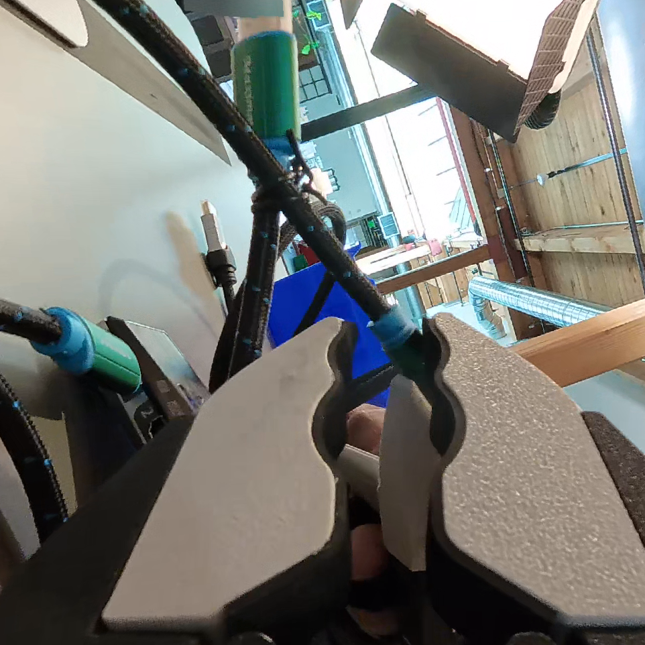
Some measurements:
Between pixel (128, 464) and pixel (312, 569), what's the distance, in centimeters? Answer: 3.5
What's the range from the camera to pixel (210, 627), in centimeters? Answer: 6.2
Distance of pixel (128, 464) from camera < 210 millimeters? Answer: Yes
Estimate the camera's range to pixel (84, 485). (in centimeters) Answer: 15.7
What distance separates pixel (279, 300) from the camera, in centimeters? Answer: 50.0
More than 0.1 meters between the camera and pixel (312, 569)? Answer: No
